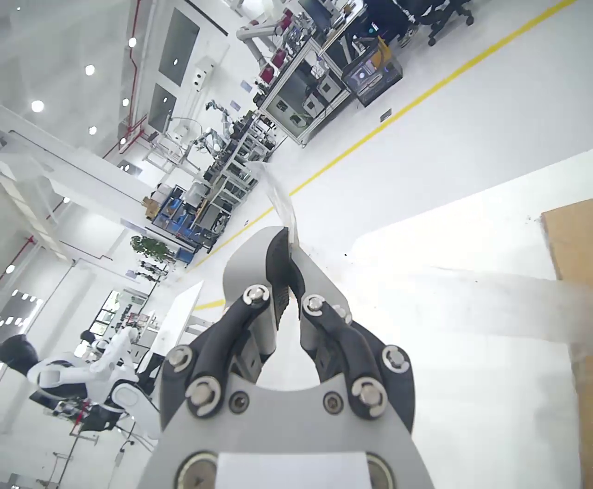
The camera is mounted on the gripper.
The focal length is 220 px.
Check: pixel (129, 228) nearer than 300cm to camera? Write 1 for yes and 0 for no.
0
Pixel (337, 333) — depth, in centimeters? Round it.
8cm, roughly.
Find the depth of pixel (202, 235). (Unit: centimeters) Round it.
It's 573cm away.
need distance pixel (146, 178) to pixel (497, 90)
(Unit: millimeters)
About 8168mm.
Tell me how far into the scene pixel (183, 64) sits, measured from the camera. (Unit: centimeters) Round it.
Maybe 614cm.
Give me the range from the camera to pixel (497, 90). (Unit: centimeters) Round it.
I'd say 117cm.
